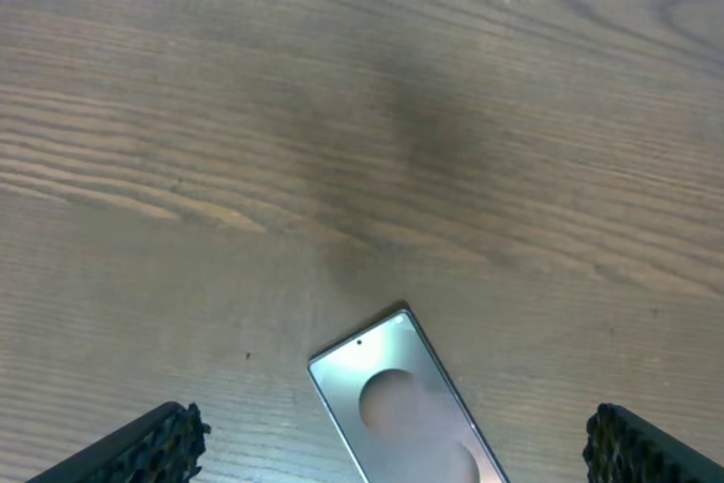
Question: How far left or right should I steer the arm to line up with the phone at <429, 467>?
Answer: Approximately 2.3 cm right.

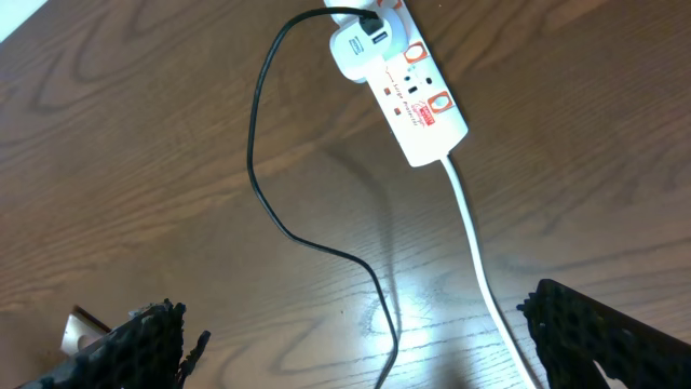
Question: How far left or right should I steer the arm to line up with the white adapter at <387, 59>?
Answer: Approximately 3.9 cm right.

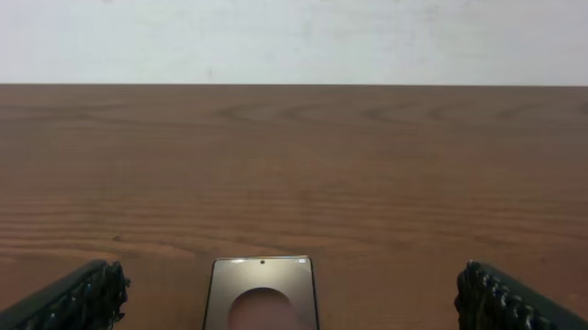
Question: How far left or right should I steer the arm to line up with the phone at <260, 319>?
Answer: Approximately 2.1 cm left.

